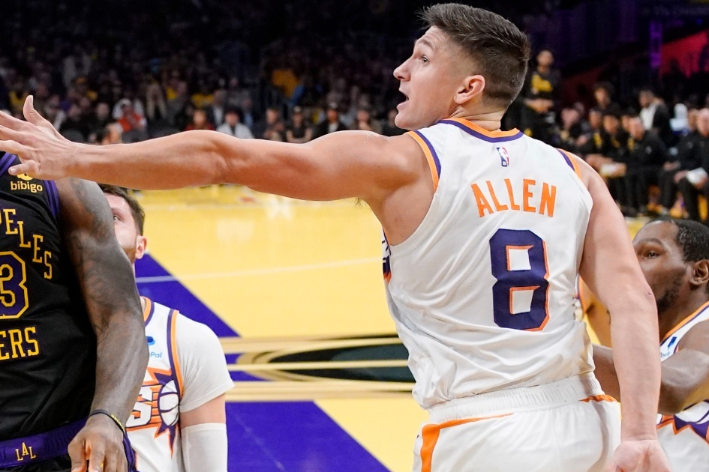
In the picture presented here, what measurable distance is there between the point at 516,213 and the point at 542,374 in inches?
15.9

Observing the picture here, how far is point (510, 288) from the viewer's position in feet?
12.3

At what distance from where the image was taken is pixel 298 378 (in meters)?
10.4

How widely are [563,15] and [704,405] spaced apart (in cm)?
2992

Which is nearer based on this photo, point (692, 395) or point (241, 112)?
point (692, 395)

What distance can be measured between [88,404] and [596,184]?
146 cm

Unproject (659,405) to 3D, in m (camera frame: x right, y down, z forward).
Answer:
(0.79, 0.44, 3.97)

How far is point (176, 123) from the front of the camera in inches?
1086

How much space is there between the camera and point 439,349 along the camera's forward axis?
3.79 metres

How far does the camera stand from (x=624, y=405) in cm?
371

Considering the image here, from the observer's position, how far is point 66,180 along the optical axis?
12.7ft

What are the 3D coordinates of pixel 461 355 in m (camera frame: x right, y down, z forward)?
(0.26, 0.30, 3.76)

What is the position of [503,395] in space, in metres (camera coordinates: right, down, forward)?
(0.37, 0.40, 3.72)

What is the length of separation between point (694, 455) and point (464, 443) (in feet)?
2.59

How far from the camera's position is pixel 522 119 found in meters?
19.8

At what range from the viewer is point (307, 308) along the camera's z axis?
1318cm

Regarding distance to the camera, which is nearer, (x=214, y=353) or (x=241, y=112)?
(x=214, y=353)

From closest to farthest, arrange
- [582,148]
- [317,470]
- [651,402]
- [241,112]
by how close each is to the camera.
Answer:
[651,402]
[317,470]
[582,148]
[241,112]

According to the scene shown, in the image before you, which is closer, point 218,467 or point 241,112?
point 218,467

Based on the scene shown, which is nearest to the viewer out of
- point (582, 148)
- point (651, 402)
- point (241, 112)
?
point (651, 402)

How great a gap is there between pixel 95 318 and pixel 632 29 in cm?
2983

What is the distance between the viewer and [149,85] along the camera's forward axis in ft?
93.0

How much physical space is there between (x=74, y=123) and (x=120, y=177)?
23134mm
